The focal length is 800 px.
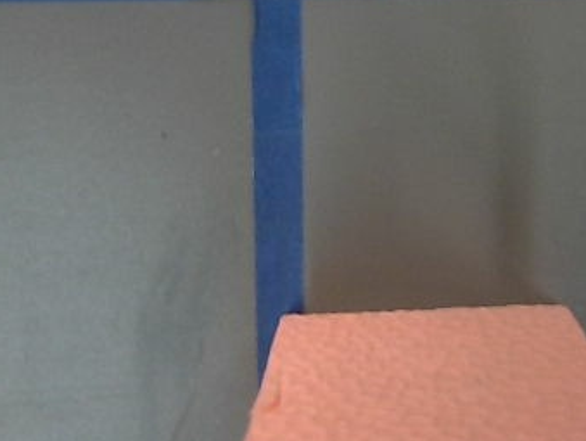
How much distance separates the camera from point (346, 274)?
171mm

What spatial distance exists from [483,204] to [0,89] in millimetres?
101

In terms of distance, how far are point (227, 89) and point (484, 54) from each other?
0.173 feet

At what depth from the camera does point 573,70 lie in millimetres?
158

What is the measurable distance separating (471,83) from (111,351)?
0.095 metres

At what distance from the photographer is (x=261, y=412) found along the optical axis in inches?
5.02

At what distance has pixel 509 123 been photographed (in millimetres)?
161

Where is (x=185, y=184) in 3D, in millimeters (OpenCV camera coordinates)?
(-22, -8, 170)

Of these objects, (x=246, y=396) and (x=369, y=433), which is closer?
(x=369, y=433)

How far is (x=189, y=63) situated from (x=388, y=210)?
50mm

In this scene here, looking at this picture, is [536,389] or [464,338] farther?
[464,338]

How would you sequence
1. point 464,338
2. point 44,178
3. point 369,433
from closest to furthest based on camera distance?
point 369,433
point 464,338
point 44,178

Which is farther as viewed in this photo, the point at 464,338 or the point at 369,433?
the point at 464,338

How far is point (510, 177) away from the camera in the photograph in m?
0.164

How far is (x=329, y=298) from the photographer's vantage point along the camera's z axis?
0.173 m

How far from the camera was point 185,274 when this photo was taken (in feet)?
0.571

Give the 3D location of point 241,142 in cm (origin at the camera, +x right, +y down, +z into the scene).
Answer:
(-1.1, -1.6, 16.7)

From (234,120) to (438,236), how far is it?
0.160 feet

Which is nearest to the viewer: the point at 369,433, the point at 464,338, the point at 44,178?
the point at 369,433

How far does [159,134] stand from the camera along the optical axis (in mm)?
168

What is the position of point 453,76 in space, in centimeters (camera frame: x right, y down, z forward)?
(3.3, -2.9, 16.0)

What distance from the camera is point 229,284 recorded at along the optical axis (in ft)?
0.570

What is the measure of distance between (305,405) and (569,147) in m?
0.078
